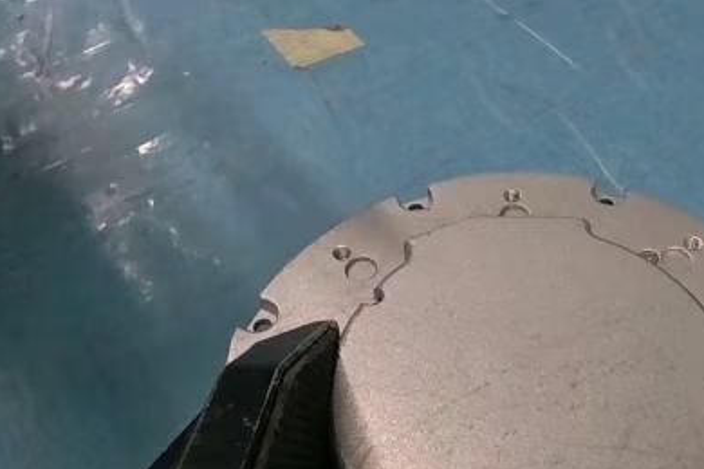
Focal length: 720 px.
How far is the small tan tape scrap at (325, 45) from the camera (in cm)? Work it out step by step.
Actual size ≈ 2.9 cm
Endpoints: (275, 48), (364, 44)
Size in the image = √((364 − 275)² + (48 − 44)²) = 89 px
Distance = focal length × actual size ÷ size in the image = 720 × 2.9 ÷ 89 = 23.5 cm
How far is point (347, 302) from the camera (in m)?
0.107
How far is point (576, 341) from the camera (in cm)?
9.6
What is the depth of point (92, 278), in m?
0.178
